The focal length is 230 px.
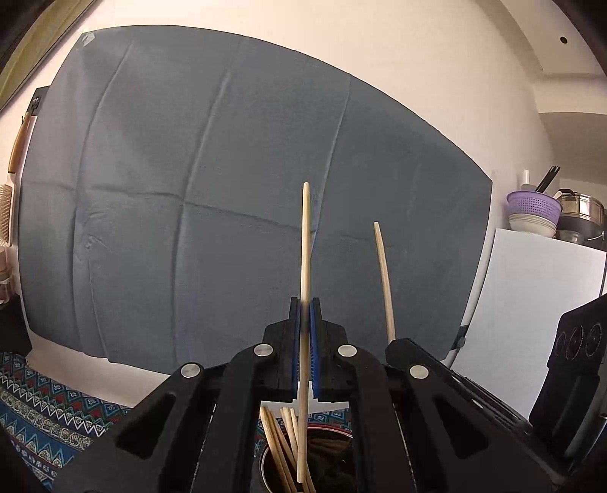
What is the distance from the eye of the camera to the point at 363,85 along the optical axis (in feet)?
1.164

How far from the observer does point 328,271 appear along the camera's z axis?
15.47 inches

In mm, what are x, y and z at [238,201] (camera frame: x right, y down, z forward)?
(-92, -65, 323)

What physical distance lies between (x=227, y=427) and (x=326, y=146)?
0.379 metres

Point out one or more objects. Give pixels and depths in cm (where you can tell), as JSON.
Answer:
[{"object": "upright wooden chopstick", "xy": [305, 243]}, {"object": "purple colander", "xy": [535, 203]}, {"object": "white fridge", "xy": [531, 303]}, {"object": "grey cloth", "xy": [228, 190], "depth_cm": 31.5}, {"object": "patterned blue tablecloth", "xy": [42, 421]}, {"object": "dark round cup", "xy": [334, 448]}]

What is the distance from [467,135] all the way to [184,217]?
714mm

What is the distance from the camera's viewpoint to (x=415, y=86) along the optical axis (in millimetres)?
397

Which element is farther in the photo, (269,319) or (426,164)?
(426,164)

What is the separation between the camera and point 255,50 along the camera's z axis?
280 mm

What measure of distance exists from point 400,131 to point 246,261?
0.384 metres

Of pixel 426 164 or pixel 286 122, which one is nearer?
pixel 286 122

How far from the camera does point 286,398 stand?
6.7 centimetres

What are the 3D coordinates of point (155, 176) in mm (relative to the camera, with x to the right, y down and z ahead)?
(-208, -100, 274)

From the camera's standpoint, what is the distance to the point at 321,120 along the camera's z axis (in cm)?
34.2

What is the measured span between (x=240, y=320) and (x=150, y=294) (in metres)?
0.153

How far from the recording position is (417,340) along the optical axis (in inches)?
20.96

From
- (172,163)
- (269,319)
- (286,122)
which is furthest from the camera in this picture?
(269,319)

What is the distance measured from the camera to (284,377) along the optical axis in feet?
0.230
